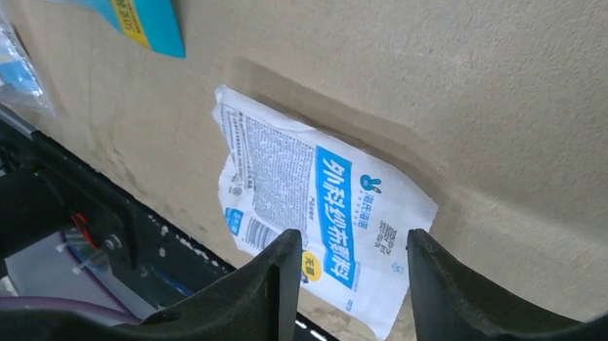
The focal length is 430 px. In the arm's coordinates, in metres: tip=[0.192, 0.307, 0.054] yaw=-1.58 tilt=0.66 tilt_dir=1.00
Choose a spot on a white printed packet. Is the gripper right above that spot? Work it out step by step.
White printed packet: pixel (300, 182)
Spot straight below the gripper: (386, 206)
Error right in the picture ≈ -0.041 m
Error up in the picture ≈ -0.001 m
Picture right, in the arm's axes = (cos(yaw), sin(yaw)) = (cos(-1.58), sin(-1.58)) = (-0.009, -1.000)
Picture up, in the arm's axes = (-sin(yaw), cos(yaw)) = (1.000, -0.009)
Move = error right × picture right + error up × picture up = -0.041 × (-0.009, -1.000) + (-0.001) × (1.000, -0.009) = (-0.001, 0.041) m
New position = tip + move = (0.192, 0.307) + (-0.001, 0.041) = (0.191, 0.348) m
Length of the move = √((-0.001)² + 0.041²) = 0.041 m
Lined up (within 0.02 m)? 0.041 ≥ 0.02, so no
